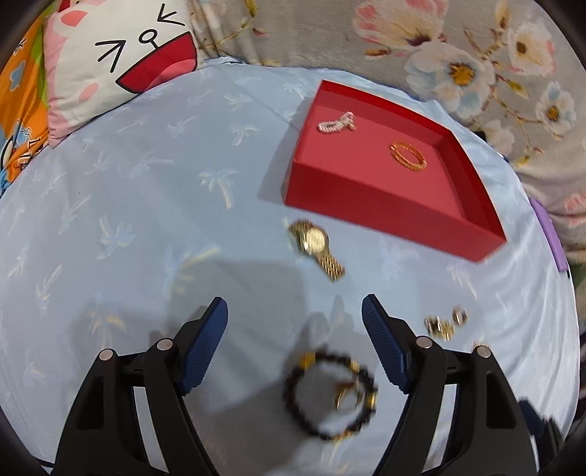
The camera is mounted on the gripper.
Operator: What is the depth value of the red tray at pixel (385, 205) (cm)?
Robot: I'd say 16.8 centimetres.
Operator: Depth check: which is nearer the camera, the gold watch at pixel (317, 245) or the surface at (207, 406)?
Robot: The closer one is the surface at (207, 406).
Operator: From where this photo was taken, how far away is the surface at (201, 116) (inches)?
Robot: Around 10.3 inches.
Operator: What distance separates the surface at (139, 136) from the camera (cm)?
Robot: Roughly 22.3 centimetres.
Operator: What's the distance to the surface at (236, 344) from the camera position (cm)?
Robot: 12.6 centimetres from the camera.
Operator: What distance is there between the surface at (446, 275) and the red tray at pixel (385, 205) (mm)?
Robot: That's roughly 102 millimetres.
